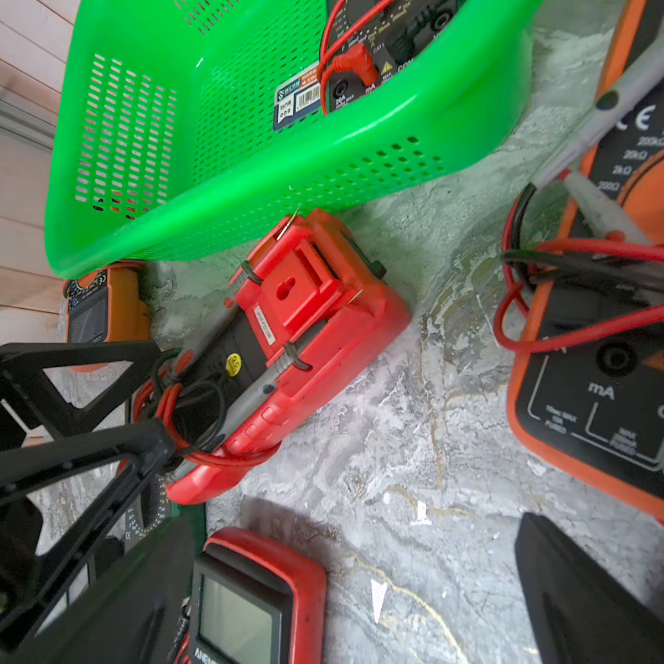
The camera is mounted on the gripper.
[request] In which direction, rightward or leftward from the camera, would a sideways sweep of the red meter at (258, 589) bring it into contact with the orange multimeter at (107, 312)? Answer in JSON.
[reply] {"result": "leftward"}
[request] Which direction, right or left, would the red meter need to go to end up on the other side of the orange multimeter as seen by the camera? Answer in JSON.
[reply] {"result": "left"}
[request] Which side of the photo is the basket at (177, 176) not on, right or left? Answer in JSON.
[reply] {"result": "right"}
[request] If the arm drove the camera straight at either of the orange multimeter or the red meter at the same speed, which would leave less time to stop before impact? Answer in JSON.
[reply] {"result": "the red meter"}
